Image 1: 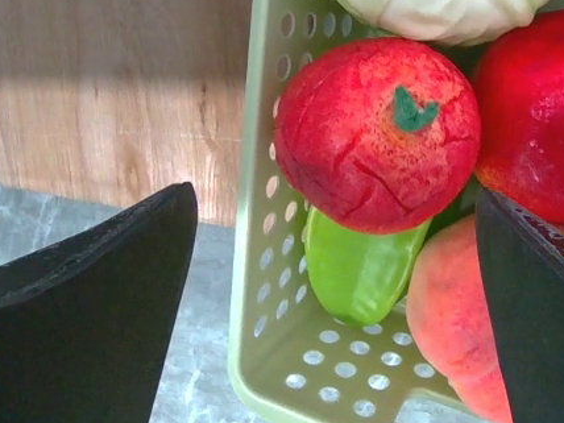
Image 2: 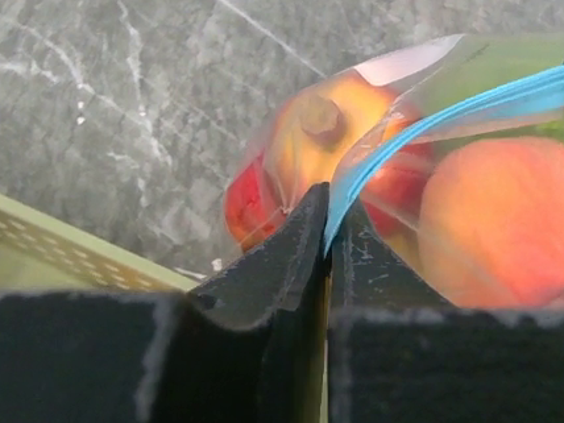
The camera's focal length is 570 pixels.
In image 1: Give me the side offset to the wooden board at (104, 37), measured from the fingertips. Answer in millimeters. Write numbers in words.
Left: one hundred thirty-one millimetres.

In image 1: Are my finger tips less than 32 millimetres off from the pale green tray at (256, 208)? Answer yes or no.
No.

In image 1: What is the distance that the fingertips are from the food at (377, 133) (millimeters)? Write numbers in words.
Twenty-two millimetres.

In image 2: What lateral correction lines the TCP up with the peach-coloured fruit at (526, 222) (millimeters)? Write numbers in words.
Right: fifty-nine millimetres.

